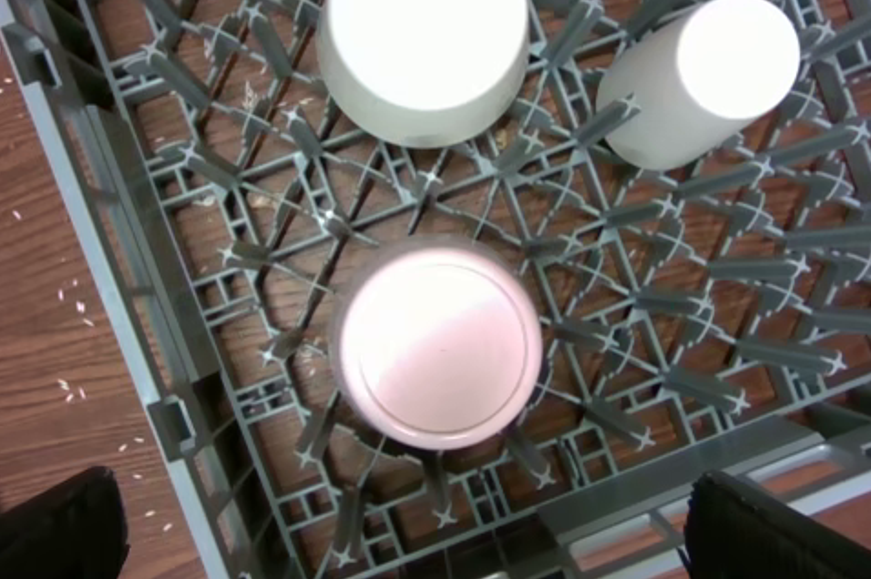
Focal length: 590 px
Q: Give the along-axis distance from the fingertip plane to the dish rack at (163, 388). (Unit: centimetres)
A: 16.3 cm
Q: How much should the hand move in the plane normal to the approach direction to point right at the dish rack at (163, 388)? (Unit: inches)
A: 4.6 in to the left; 3.6 in down
